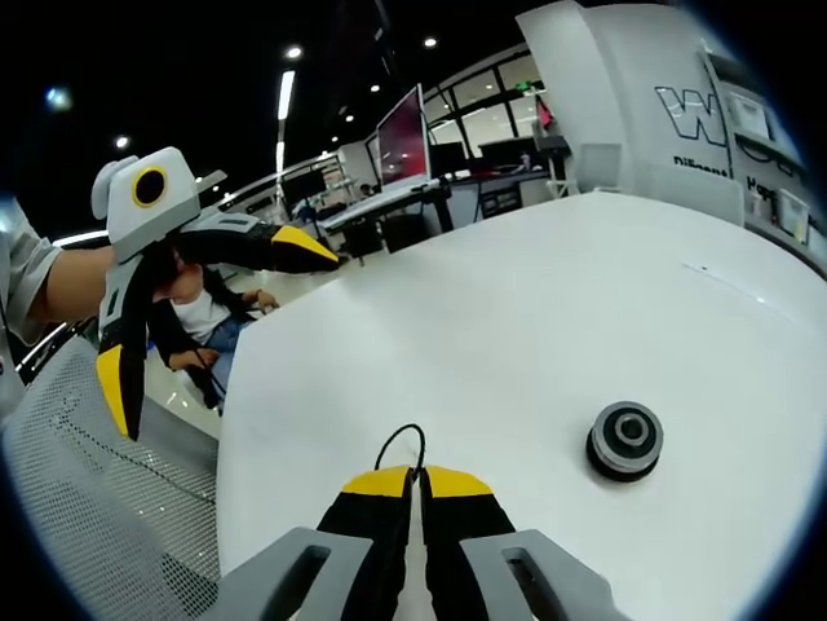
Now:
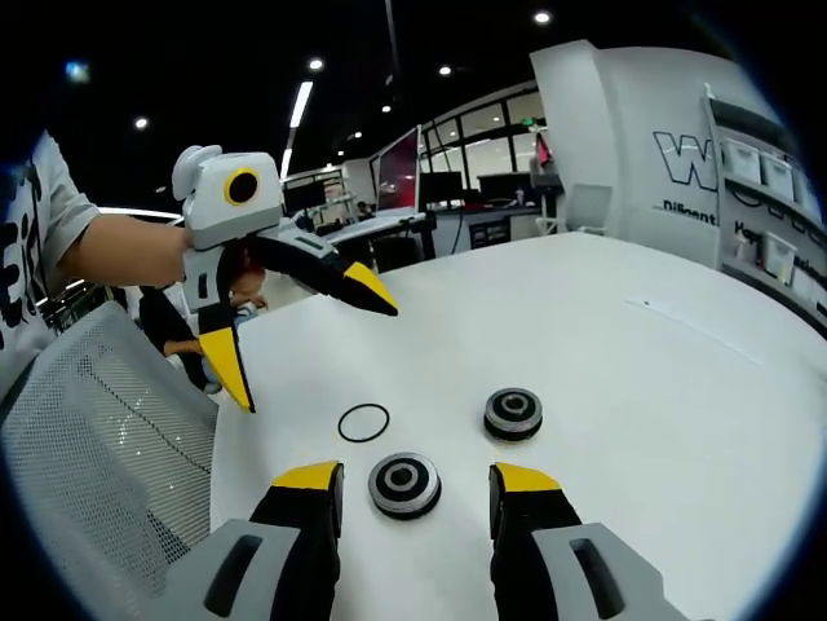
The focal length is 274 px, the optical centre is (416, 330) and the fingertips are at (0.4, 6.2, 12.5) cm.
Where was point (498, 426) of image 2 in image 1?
[607, 462]
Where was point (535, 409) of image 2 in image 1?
[656, 437]
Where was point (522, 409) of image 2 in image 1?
[641, 439]
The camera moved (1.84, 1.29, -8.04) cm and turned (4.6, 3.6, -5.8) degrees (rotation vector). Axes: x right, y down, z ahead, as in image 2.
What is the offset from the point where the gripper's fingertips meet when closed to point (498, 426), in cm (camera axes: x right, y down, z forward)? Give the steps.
Same point in image 1: (607, 462)
Lens distortion: too large to triangulate
Depth ≈ 17.2 cm
Right of the camera ≈ 5.6 cm
Down from the camera ≈ 6.5 cm
Offset = (right, down, depth) − fingertips = (5.6, 6.5, 17.2) − (0.4, 6.2, 12.5) = (5.2, 0.3, 4.7) cm
Between the fingers? no
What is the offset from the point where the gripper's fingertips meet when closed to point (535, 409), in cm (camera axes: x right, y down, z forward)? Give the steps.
Same point in image 1: (656, 437)
Lens distortion: too large to triangulate
Depth ≈ 17.4 cm
Right of the camera ≈ 8.4 cm
Down from the camera ≈ 5.6 cm
Offset = (right, down, depth) − fingertips = (8.4, 5.6, 17.4) − (0.4, 6.2, 12.5) = (8.0, -0.6, 4.9) cm
Between the fingers? no
